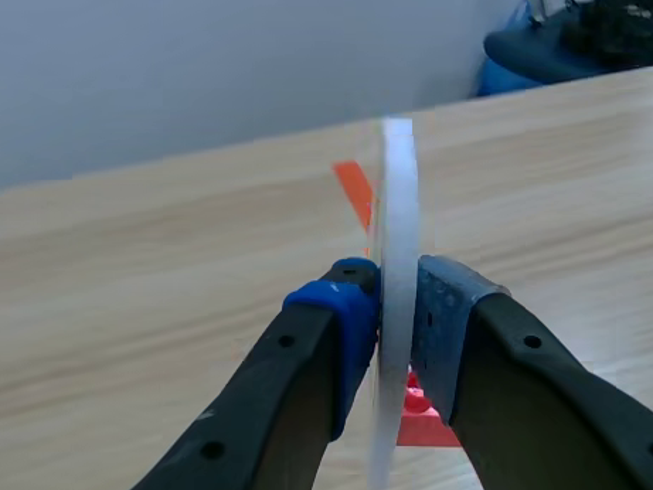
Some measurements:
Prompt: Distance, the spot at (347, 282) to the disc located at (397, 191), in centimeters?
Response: ~2.5 cm

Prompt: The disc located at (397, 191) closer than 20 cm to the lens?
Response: yes

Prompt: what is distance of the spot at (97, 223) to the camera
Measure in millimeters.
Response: ~400 mm

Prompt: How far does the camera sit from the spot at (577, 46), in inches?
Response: ~54.1 in

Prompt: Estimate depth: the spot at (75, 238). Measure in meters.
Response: ~0.387 m

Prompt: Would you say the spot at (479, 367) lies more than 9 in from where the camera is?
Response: no

